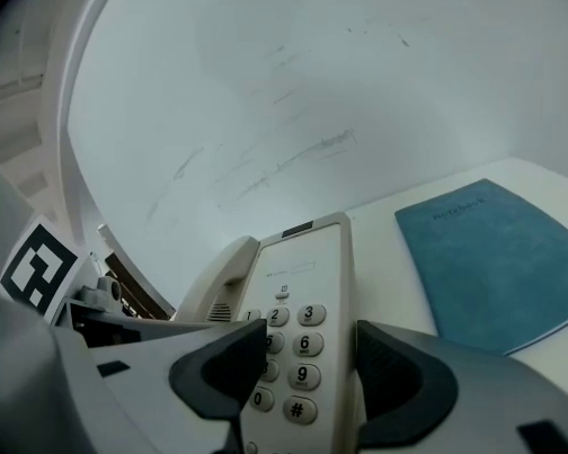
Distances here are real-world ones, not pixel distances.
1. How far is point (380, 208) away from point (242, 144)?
30.8 cm
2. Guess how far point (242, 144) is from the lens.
35.3 cm
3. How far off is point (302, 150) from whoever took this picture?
31.7 cm
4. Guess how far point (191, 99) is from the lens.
33.9 cm
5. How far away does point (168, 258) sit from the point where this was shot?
70.3 cm
